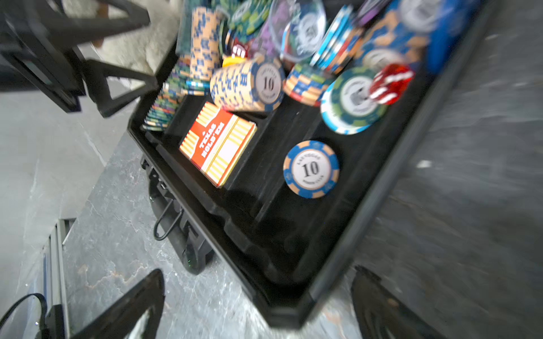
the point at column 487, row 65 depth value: 12.3 cm
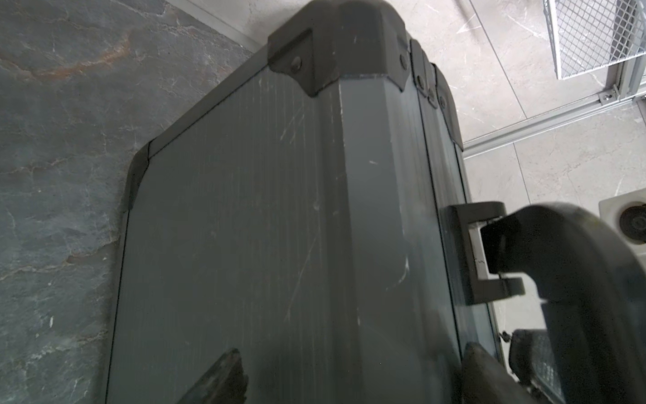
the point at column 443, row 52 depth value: 46.0 cm
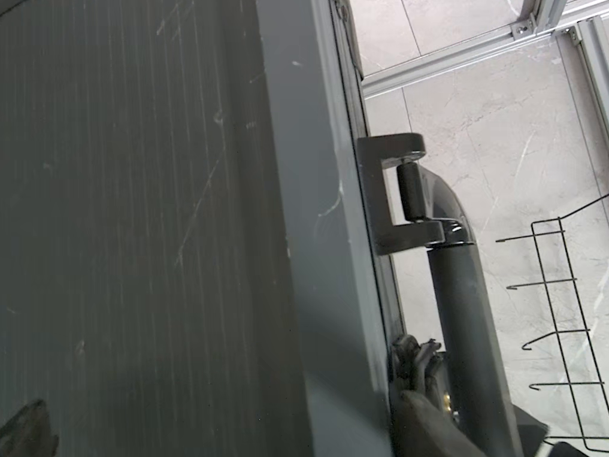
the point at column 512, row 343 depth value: 79.1 cm
